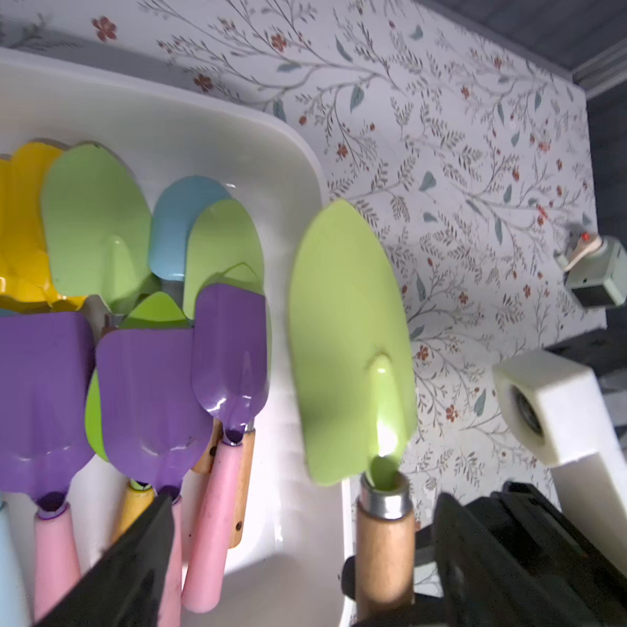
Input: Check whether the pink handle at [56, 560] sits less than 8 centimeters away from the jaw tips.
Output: No.
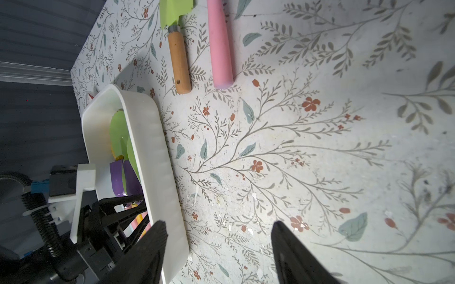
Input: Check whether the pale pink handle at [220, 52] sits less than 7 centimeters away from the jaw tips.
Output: No.
